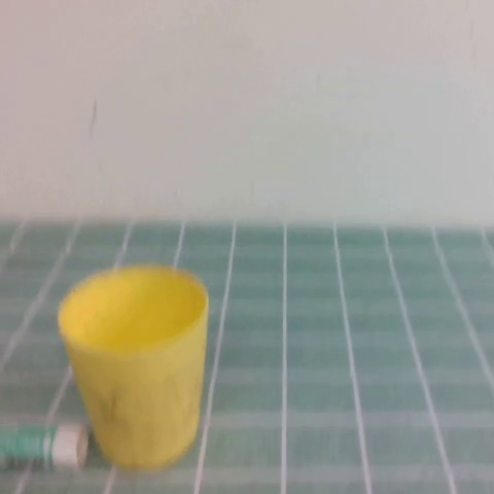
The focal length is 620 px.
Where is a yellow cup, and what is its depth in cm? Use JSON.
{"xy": [137, 360], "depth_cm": 32.2}
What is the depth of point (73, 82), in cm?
56.0
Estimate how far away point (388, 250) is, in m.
0.600
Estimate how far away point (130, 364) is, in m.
0.322
